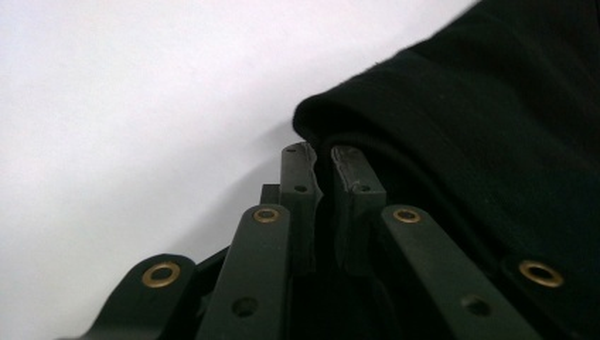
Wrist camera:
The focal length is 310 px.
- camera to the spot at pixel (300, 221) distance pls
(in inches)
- 3.3 inches
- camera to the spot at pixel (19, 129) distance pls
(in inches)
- 4.5 inches
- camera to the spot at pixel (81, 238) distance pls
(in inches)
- 4.0 inches
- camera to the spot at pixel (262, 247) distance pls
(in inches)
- 2.5 inches
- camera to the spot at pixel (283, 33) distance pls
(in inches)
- 6.0 inches
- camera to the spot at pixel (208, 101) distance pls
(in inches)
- 5.1 inches
